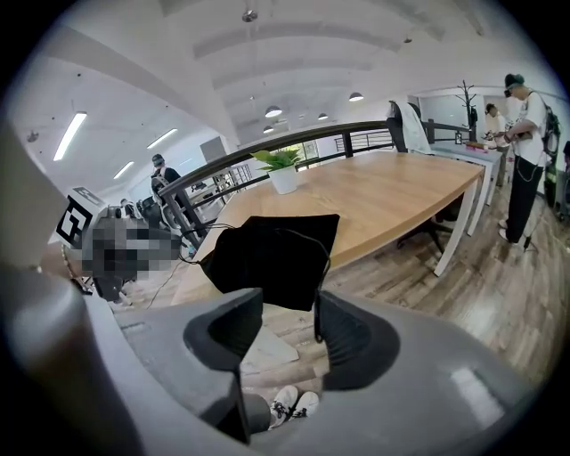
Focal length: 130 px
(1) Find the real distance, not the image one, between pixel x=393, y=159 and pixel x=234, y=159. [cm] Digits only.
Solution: 100.8
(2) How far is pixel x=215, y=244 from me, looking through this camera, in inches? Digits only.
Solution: 12.8
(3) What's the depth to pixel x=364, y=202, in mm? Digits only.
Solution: 292
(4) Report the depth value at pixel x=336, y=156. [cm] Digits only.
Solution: 103.0
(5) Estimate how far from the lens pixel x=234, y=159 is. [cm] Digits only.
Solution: 87.3
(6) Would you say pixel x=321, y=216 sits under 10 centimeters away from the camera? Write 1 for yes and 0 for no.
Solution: 0
